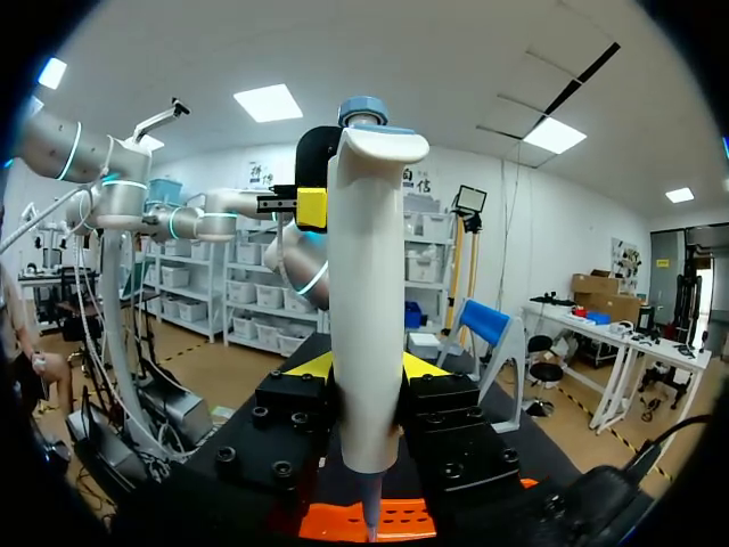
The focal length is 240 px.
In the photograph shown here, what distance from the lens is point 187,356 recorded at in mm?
1816

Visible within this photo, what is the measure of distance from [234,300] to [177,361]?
96.2 centimetres

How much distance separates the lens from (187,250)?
2.60 meters

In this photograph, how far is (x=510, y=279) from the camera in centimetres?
263.9

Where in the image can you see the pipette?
[365,307]

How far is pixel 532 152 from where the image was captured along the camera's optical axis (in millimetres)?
2248

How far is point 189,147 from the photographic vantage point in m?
2.62

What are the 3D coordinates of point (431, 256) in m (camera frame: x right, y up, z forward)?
(0.532, 0.079, 2.033)

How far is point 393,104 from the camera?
1.94 m

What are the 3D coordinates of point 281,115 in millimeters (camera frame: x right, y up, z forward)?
(-955, 1639, 2125)

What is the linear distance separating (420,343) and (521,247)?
2538mm

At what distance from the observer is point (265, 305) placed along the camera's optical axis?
2310mm

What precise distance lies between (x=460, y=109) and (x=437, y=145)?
2.691 feet

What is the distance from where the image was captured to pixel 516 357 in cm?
37.7

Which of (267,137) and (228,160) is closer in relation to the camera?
(267,137)

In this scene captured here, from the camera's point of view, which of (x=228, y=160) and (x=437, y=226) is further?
(x=228, y=160)

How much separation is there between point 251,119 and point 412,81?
1860 millimetres

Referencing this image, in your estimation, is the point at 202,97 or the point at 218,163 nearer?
the point at 202,97
